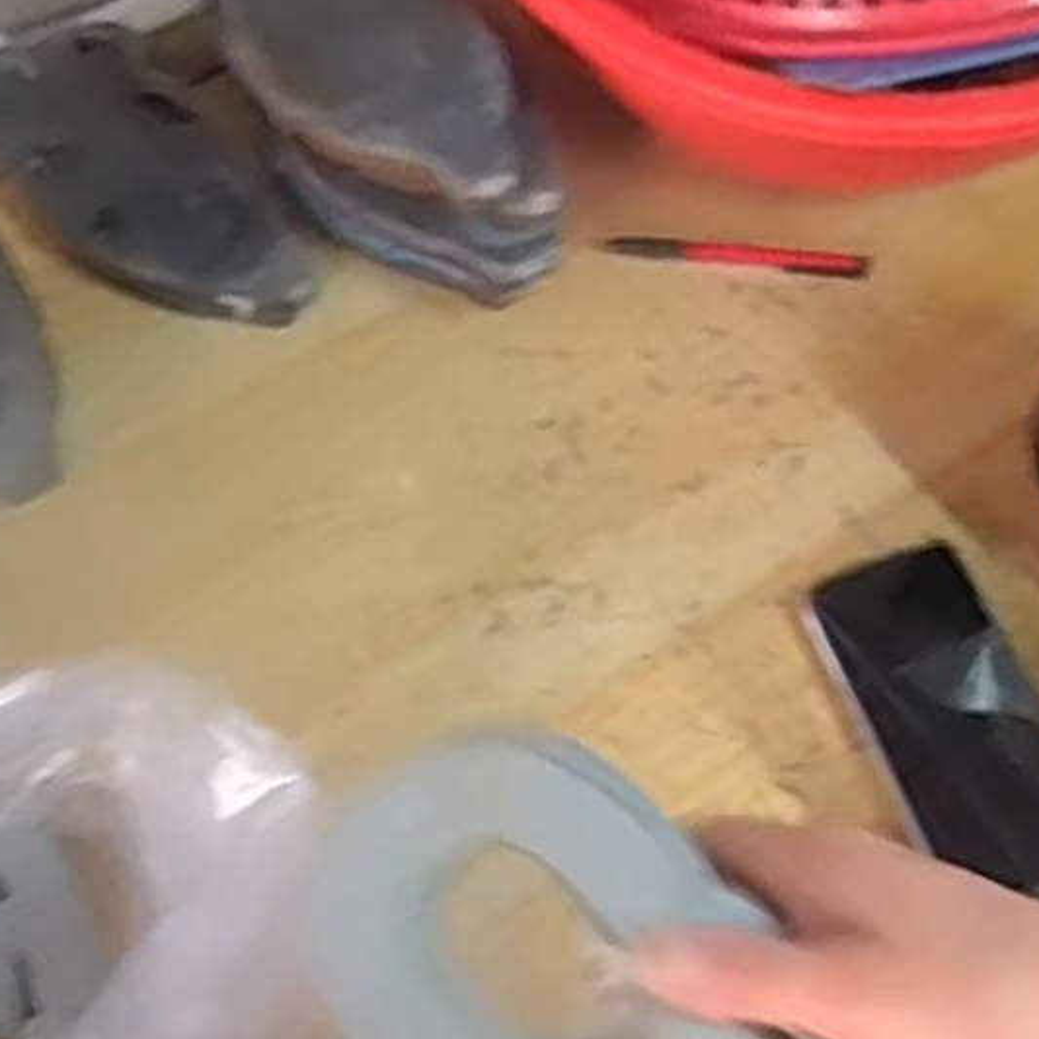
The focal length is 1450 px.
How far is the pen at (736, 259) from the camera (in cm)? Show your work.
Edge pixels: (600, 243), (871, 269)
Actual size across the line of sight ≈ 13.6 cm
Size in pixels = √((871 - 600)² + (269 - 243)²) = 272 px
Depth = focal length · actual size / size in pixels = 1450 · 13.6 / 272 = 72.5 cm
